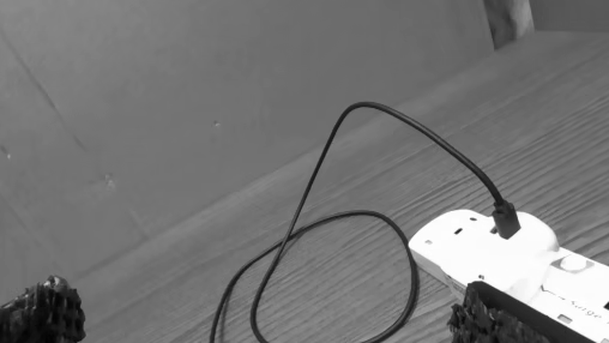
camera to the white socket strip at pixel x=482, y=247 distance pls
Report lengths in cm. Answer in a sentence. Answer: The range from the camera to the white socket strip at pixel x=482, y=247 is 26.7 cm.
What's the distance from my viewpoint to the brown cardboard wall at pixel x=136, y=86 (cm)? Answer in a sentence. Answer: The brown cardboard wall at pixel x=136, y=86 appears at a camera distance of 55.4 cm.
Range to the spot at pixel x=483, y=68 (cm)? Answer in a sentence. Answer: The distance between the lens and the spot at pixel x=483, y=68 is 63.7 cm.
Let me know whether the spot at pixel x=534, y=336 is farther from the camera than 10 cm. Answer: no
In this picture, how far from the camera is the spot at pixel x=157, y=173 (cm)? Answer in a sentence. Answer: The estimated depth of the spot at pixel x=157, y=173 from the camera is 60.4 cm.
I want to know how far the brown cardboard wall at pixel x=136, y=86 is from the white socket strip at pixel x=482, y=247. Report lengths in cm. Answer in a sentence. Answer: From the brown cardboard wall at pixel x=136, y=86 to the white socket strip at pixel x=482, y=247 it is 49.8 cm.
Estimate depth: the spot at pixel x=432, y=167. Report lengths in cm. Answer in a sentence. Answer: The spot at pixel x=432, y=167 is at a depth of 46.8 cm.
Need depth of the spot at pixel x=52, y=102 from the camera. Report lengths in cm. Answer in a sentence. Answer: From where the picture was taken, the spot at pixel x=52, y=102 is about 53.2 cm away.
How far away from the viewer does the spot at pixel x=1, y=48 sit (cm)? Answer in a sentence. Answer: Along the camera's viewing axis, the spot at pixel x=1, y=48 is 49.5 cm out.
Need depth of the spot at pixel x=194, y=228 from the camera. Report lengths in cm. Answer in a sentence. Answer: The estimated depth of the spot at pixel x=194, y=228 from the camera is 59.3 cm.
